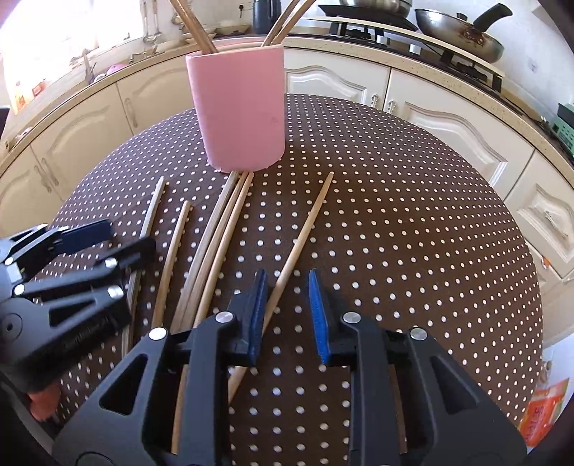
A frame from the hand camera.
Query: Measure how far the dotted brown table at <394, 215> and the pink cup at <244, 110> are from each other. I need it in mm.
Result: 144 mm.
Query: Order the surface at <391, 320> and the surface at <258, 118> by distance to the camera: which is closest?
Result: The surface at <391, 320>.
Query: distance from the surface at <258, 118> to the surface at <278, 255>? I need it in mm.
Result: 107 mm.
Query: Can you tell how far the dotted brown table at <394, 215> is from the camera? I need it in mm.
Result: 164 mm.
Query: What depth would a depth sensor at the camera report for the surface at <226, 325>? I need it in mm.
Result: 72 mm.
Query: What is the distance between the camera and the pink cup at <244, 110>? I need it in mm.
Result: 152 mm.
